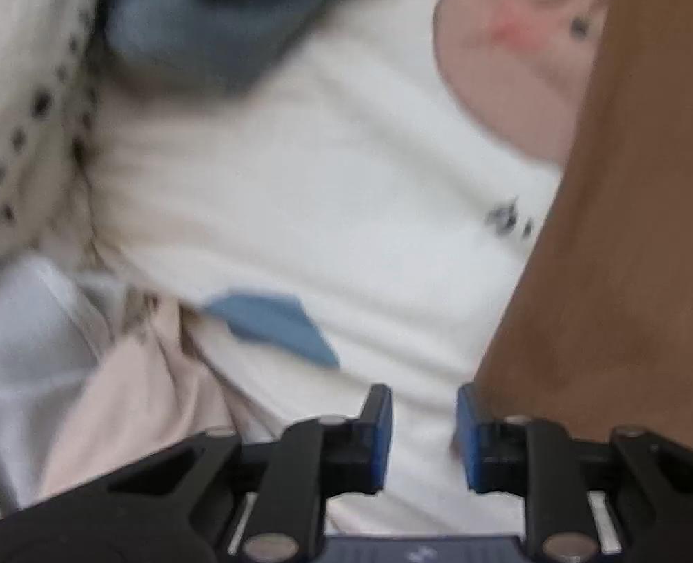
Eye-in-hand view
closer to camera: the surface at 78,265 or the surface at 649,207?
The surface at 649,207

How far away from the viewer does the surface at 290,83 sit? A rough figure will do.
Approx. 29cm

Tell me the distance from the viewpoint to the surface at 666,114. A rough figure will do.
Approx. 24cm

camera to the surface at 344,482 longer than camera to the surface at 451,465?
No

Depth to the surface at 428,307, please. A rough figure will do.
Approx. 26cm

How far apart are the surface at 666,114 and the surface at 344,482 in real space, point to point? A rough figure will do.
Approx. 27cm

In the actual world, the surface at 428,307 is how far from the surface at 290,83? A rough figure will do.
Approx. 15cm

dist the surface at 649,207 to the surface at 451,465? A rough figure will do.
Approx. 17cm

